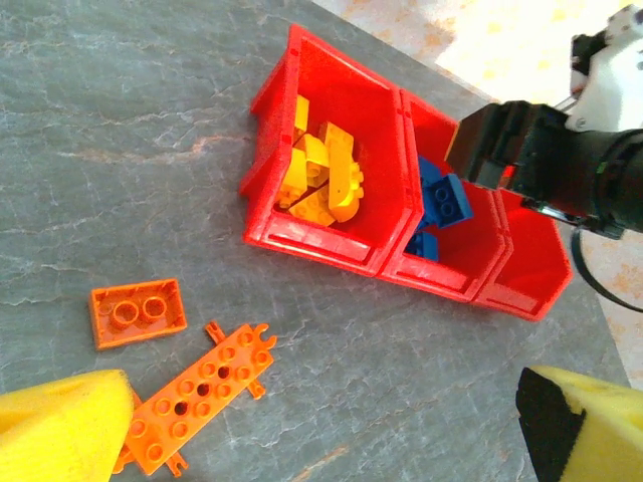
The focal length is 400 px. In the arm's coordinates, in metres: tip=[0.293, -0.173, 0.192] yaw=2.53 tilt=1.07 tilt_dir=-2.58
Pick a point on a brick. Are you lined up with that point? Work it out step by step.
Brick: pixel (138, 311)
Going straight down, the gripper lands at: (150, 423)
Offset right in the picture ~ -0.019 m
Offset up in the picture ~ 0.059 m
Picture right, in the arm's axes = (cos(yaw), sin(yaw)) = (cos(2.53), sin(2.53)) = (-0.819, 0.574)
Picture up, in the arm's axes = (-sin(yaw), cos(yaw)) = (-0.574, -0.819)
Move = offset right * picture right + offset up * picture up = -0.019 * (-0.819, 0.574) + 0.059 * (-0.574, -0.819) = (-0.018, -0.059) m
Goal = tip + move = (0.293, -0.173) + (-0.018, -0.059) = (0.275, -0.232) m
Length of the move = sqrt((-0.018)**2 + (-0.059)**2) = 0.062 m
Lined up (within 0.02 m)? 0.062 >= 0.02, so no
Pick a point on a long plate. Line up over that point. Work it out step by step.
Long plate: pixel (201, 387)
Going straight down, the gripper lands at: (150, 423)
Offset right in the picture ~ 0.026 m
Offset up in the picture ~ 0.022 m
Picture right, in the arm's axes = (cos(yaw), sin(yaw)) = (cos(2.53), sin(2.53)) = (-0.819, 0.574)
Picture up, in the arm's axes = (-sin(yaw), cos(yaw)) = (-0.574, -0.819)
Move = offset right * picture right + offset up * picture up = 0.026 * (-0.819, 0.574) + 0.022 * (-0.574, -0.819) = (-0.034, -0.003) m
Goal = tip + move = (0.293, -0.173) + (-0.034, -0.003) = (0.259, -0.176) m
Length of the move = sqrt((-0.034)**2 + (-0.003)**2) = 0.034 m
Lined up before moving (within 0.02 m)? 0.034 >= 0.02, so no
